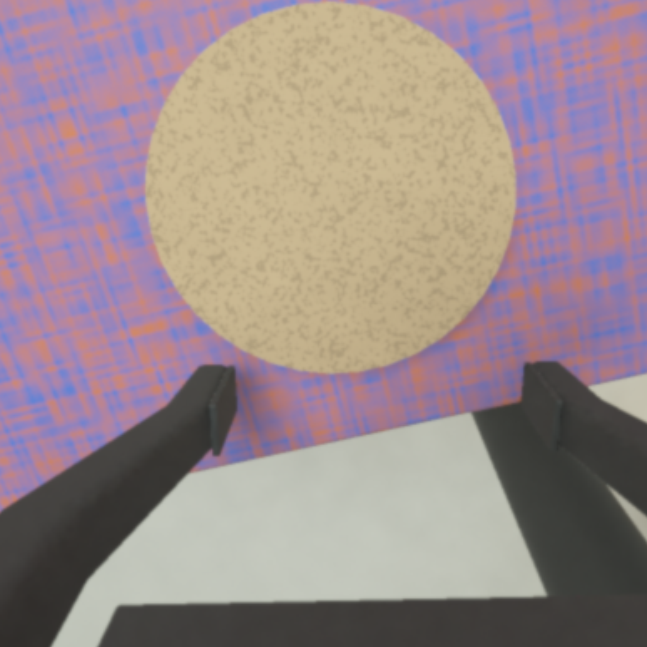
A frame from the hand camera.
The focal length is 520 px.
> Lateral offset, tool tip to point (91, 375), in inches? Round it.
3in left, approximately.
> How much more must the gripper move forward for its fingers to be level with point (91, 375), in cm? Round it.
It's 1cm.
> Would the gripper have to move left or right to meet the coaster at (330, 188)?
Pretty sure it's left.
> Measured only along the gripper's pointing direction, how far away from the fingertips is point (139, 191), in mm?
Still 8mm.
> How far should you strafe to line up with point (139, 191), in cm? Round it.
Close to 6cm left.
